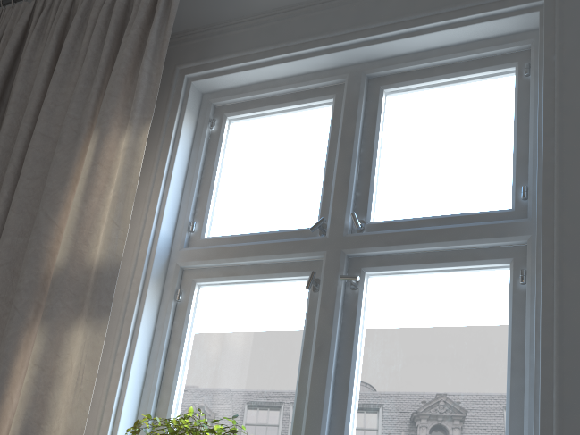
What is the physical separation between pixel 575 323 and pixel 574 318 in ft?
0.04

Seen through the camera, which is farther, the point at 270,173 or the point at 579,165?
the point at 270,173

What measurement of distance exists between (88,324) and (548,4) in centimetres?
137

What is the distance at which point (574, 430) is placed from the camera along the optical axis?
1.51 m

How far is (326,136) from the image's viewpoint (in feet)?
7.55

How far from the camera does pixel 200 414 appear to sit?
75.3 inches

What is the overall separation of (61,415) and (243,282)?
62 centimetres

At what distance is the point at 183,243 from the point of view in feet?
7.57

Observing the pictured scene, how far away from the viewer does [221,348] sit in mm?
2138

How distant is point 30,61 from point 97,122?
500mm

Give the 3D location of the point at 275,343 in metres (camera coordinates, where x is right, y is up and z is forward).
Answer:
(-0.04, -0.33, 2.07)

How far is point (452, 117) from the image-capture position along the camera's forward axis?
213 cm

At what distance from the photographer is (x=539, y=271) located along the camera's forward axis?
1.71 metres

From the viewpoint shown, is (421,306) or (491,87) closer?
(421,306)

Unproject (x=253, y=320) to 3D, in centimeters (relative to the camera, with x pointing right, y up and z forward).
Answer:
(-10, -28, 213)

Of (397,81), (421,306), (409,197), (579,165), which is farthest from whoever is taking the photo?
(397,81)

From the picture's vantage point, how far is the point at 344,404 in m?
1.88

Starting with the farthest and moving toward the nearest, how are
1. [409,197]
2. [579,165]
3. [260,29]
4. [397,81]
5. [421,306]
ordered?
[260,29] → [397,81] → [409,197] → [421,306] → [579,165]

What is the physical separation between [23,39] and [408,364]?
1678 millimetres

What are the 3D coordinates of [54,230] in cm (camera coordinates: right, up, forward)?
(-62, -3, 208)

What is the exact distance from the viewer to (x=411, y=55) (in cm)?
223

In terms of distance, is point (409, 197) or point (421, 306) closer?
point (421, 306)

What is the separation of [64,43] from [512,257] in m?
1.47
